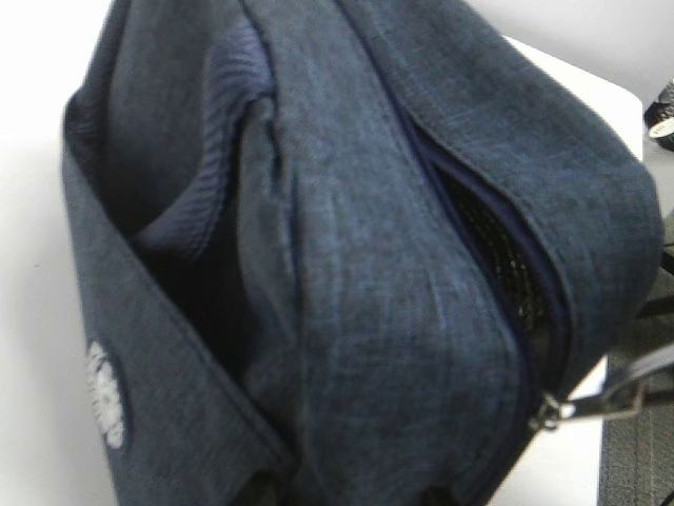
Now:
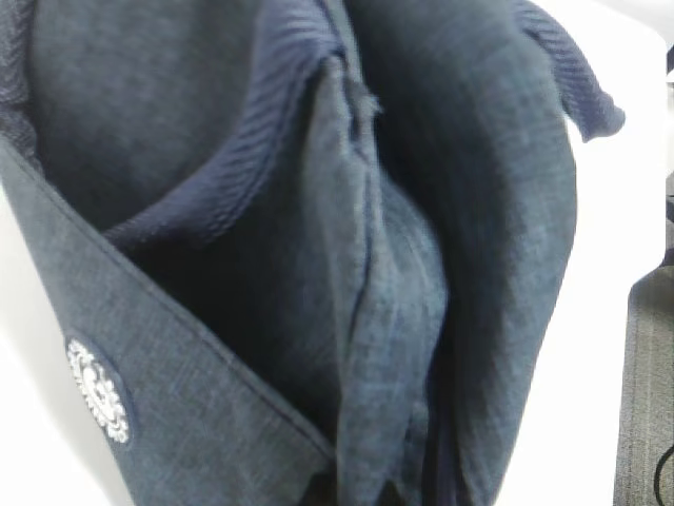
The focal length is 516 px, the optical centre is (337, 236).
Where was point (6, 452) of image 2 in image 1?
[30, 467]
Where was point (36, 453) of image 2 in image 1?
[57, 469]
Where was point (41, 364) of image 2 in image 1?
[63, 387]
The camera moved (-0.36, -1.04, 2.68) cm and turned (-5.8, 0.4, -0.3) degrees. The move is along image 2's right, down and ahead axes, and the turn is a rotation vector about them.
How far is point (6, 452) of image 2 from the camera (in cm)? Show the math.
Same point in image 1: (30, 467)
Lens distortion: small
Without the rotation = (30, 467) rotated by (5.8, -0.4, 0.3) degrees = (36, 406)
Disparity in y = 406 - 452 = -46 px
Pixels from centre = 406 - 236 = 170 px
Depth = (focal length × move down - pixels from centre × move ahead) / disparity = (516 × (-1.04) - 170 × 2.68) / (-46) = (-536.64 - 455.6) / (-46) = -992.24 / (-46) = 21.6 cm
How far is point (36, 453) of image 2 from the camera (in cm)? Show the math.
Same point in image 1: (57, 469)
Lens distortion: small
Without the rotation = (57, 469) rotated by (5.8, -0.4, 0.3) degrees = (62, 408)
Disparity in y = 408 - 453 = -45 px
Pixels from centre = 408 - 236 = 172 px
Depth = (focal length × move down - pixels from centre × move ahead) / disparity = (516 × (-1.04) - 172 × 2.68) / (-45) = (-536.64 - 460.96) / (-45) = -997.6 / (-45) = 22.2 cm
